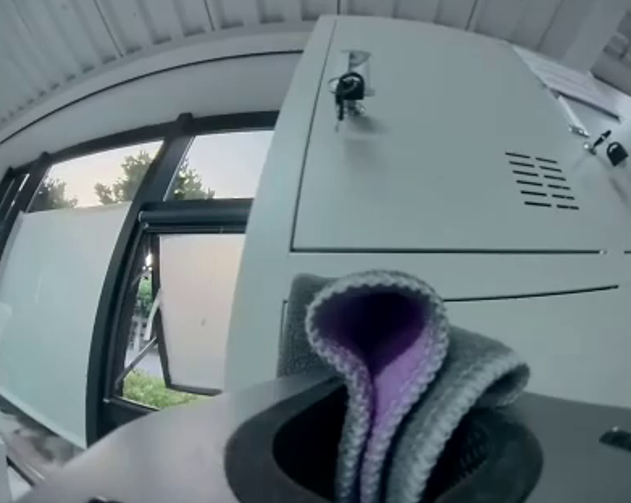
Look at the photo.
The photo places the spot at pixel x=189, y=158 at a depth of 53.9 inches.
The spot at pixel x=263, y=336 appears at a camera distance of 5.2 inches.
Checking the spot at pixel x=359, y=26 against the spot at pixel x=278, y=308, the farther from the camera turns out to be the spot at pixel x=359, y=26.
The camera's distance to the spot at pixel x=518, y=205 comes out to 5.7 inches.
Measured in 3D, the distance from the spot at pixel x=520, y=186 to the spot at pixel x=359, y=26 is 13.8 inches.
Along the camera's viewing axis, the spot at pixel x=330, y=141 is 7.3 inches out.
